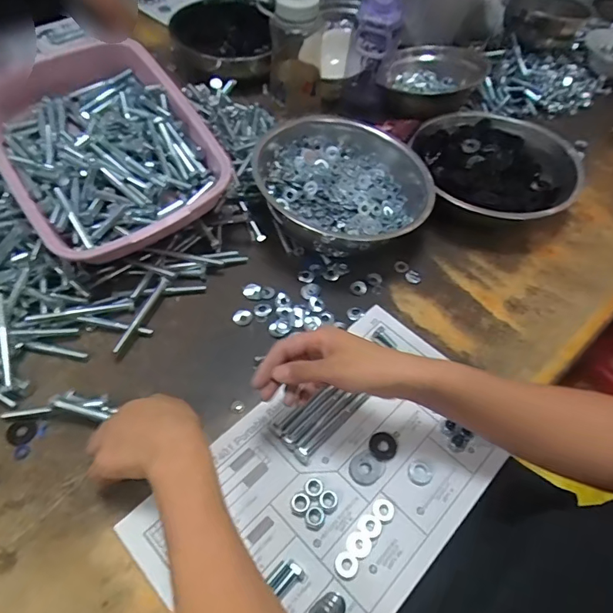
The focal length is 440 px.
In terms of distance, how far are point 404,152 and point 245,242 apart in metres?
0.276

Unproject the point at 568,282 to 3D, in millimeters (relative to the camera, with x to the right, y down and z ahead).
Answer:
(374, -35, 634)

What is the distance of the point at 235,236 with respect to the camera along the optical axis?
644 millimetres

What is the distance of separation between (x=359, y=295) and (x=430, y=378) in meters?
0.227

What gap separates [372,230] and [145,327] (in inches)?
13.30

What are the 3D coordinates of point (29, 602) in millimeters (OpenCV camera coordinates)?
(-239, 255, 383)

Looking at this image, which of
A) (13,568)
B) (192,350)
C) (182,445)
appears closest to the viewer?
(182,445)

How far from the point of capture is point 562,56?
36.99 inches

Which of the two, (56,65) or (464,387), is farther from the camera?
(56,65)

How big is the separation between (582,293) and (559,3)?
93.4 centimetres

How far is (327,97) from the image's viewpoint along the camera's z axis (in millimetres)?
826

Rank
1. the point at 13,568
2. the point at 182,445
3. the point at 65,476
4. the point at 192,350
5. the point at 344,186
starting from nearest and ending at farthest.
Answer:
the point at 182,445
the point at 13,568
the point at 65,476
the point at 192,350
the point at 344,186

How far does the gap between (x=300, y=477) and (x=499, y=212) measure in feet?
1.424

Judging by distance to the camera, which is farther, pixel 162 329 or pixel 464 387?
pixel 162 329

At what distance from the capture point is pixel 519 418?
1.293ft

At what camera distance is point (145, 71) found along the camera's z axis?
0.630m

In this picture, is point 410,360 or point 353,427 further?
point 353,427

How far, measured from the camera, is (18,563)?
401 millimetres

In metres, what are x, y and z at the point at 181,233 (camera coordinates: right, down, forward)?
(-0.179, -0.104, 0.638)

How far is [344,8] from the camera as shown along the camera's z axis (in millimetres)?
968

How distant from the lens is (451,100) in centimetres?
80.4

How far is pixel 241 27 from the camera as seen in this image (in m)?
0.918

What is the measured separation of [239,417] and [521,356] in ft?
1.159
